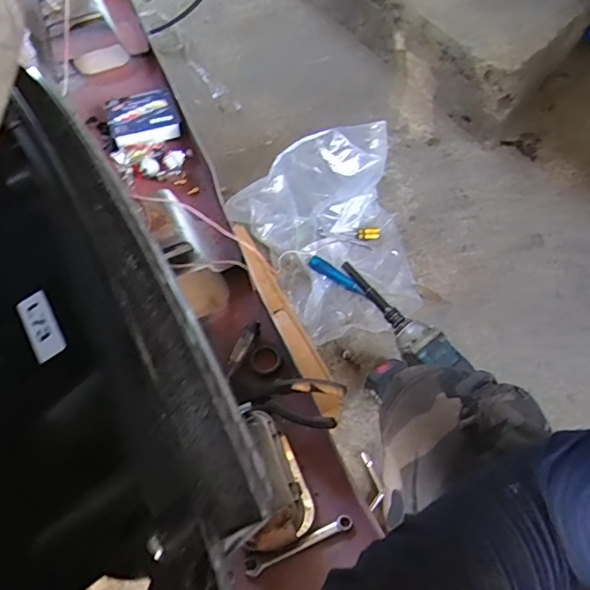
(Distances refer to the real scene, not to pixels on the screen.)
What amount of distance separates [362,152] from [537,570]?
804 millimetres

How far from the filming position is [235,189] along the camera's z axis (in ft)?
3.767

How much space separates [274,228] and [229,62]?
57.0 centimetres

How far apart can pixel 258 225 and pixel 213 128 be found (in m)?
0.328

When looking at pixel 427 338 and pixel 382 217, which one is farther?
pixel 382 217

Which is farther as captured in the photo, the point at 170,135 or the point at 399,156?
the point at 399,156

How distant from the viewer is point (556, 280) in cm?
102.0

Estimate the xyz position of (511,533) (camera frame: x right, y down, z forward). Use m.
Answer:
(0.141, 0.156, 0.333)

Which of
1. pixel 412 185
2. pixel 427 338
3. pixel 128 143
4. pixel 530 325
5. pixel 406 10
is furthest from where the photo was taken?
pixel 406 10

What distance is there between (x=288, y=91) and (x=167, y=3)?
0.475 m

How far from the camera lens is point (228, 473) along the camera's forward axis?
0.397ft

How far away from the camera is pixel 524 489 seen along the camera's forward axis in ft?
1.145

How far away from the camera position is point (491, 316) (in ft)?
3.205

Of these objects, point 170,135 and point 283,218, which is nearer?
point 170,135

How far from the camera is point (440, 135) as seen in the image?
1.198 metres

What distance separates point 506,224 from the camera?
3.530ft

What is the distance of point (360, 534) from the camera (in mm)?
573

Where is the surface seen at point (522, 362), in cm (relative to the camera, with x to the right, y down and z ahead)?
(41.8, 12.4, 93.5)

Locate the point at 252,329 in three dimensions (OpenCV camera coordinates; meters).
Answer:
(-0.060, 0.049, 0.715)

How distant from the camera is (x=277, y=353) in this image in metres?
0.712

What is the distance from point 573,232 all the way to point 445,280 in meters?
0.312

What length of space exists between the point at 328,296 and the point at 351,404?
0.709ft

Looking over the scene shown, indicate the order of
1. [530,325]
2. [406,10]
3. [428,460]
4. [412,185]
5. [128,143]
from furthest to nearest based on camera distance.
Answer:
[406,10], [412,185], [530,325], [128,143], [428,460]
